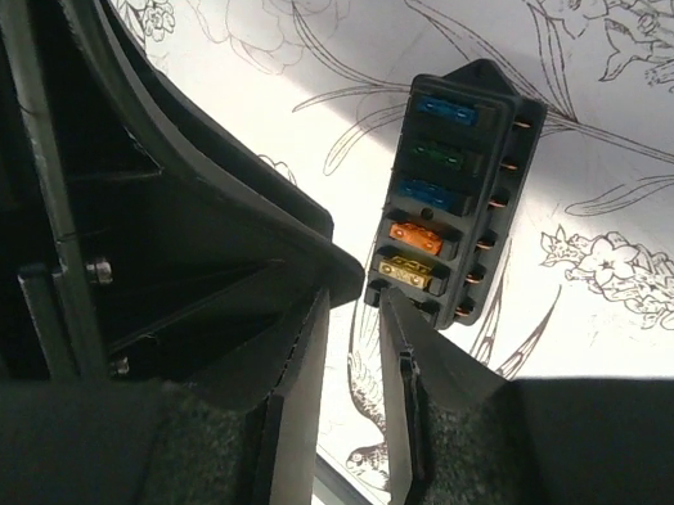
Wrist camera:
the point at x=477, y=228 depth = 180 millimetres
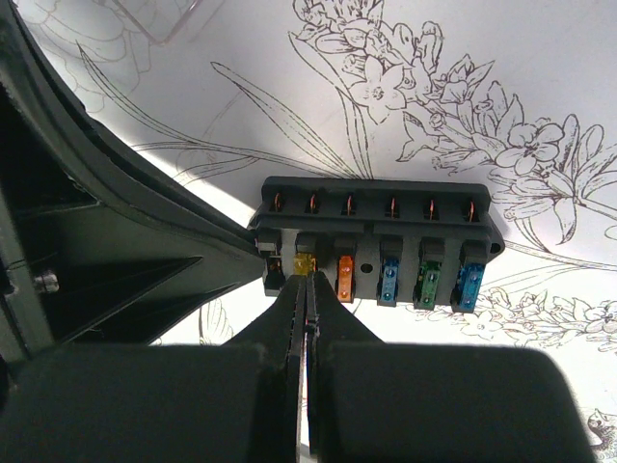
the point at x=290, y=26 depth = 133 millimetres
